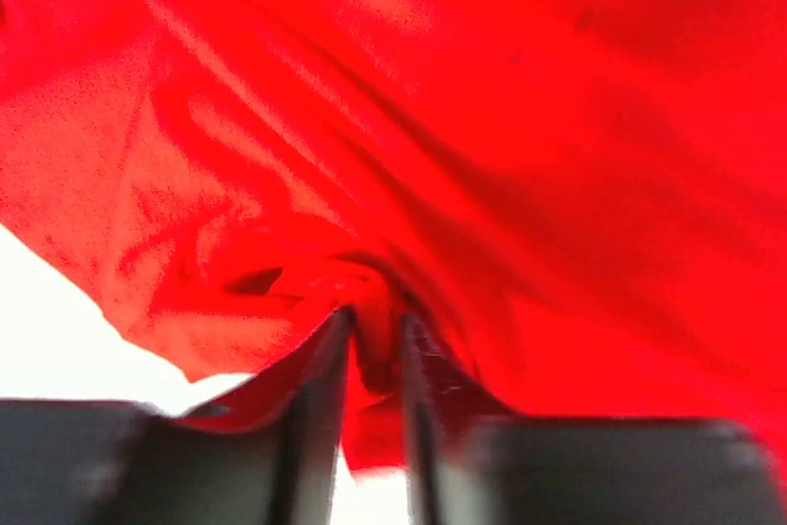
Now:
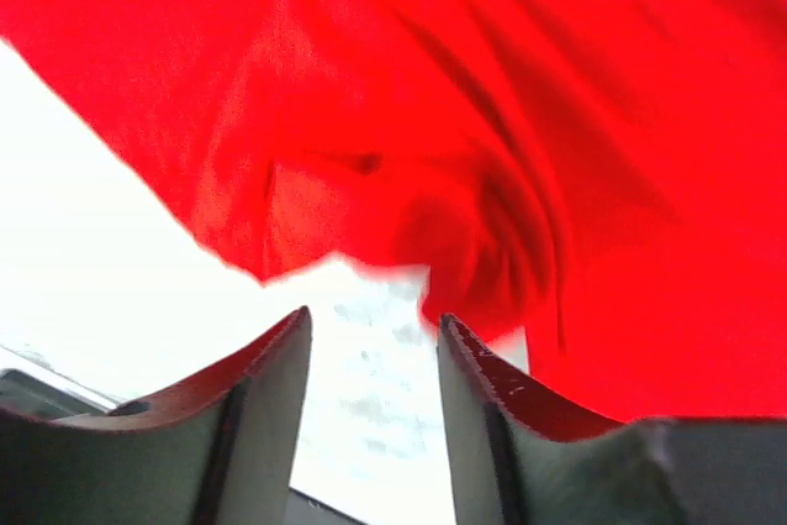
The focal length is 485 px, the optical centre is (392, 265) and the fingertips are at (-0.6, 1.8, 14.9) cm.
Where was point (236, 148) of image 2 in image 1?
[138, 261]
